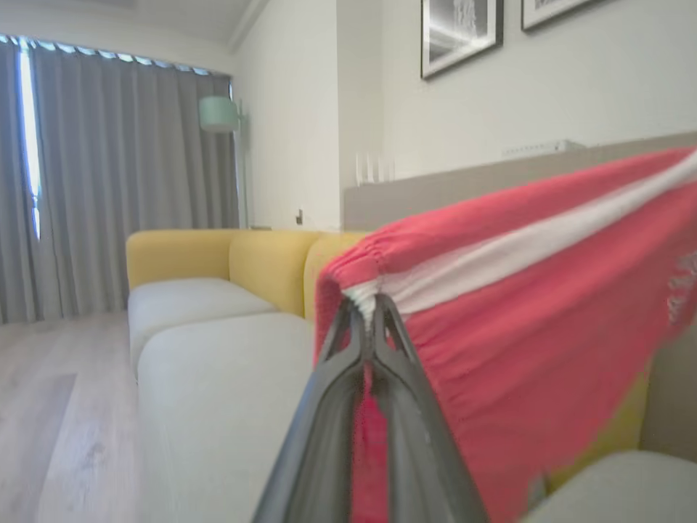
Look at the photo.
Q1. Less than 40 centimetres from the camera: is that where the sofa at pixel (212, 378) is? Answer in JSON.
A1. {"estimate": false}

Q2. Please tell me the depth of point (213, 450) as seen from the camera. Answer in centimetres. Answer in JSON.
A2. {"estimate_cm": 56.1}

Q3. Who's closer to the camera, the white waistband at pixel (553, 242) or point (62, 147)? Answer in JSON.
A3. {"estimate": "white waistband at pixel (553, 242)"}

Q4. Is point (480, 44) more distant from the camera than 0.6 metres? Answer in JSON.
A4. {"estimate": true}

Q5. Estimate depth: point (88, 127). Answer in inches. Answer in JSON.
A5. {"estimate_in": 111.7}

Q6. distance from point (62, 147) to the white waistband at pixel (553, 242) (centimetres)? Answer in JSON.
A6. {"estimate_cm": 356.8}

